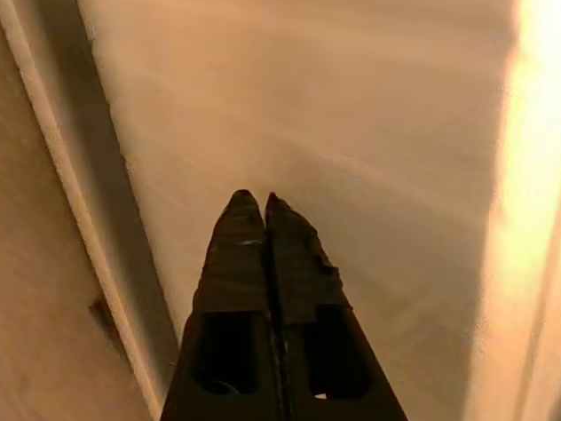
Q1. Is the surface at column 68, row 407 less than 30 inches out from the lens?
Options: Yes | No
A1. Yes

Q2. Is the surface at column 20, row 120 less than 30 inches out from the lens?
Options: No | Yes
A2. Yes

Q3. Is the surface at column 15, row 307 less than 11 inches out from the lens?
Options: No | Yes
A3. No

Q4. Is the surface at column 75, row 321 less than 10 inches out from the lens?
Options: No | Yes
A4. No

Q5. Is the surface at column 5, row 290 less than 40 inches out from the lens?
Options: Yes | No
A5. Yes

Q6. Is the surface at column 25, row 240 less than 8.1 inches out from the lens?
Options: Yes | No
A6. No

